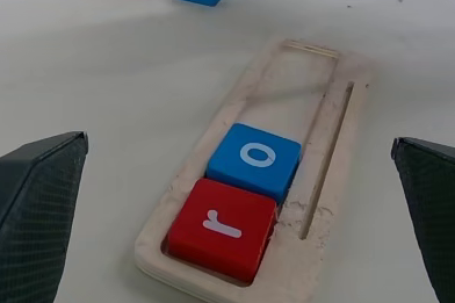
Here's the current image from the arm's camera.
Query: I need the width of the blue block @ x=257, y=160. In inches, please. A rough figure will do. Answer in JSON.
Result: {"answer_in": 1}
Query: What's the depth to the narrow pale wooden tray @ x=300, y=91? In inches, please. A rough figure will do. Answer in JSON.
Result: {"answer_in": 9}
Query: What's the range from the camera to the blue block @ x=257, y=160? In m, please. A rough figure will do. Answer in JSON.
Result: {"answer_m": 0.17}
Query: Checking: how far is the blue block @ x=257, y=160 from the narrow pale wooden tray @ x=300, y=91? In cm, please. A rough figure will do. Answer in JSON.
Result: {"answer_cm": 7}
